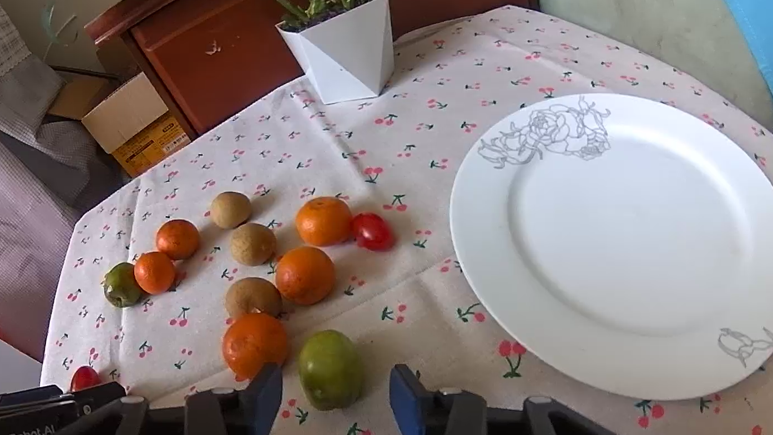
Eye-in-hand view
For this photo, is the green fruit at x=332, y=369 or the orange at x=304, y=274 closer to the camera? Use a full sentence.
In the depth comparison of the green fruit at x=332, y=369 and the orange at x=304, y=274, the closer one is the green fruit.

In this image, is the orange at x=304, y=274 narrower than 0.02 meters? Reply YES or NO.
NO

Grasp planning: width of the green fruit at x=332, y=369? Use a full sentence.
The physical width of the green fruit at x=332, y=369 comes out to 0.028 meters.

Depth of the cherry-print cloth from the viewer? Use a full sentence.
The camera depth at the cherry-print cloth is 0.280 meters.

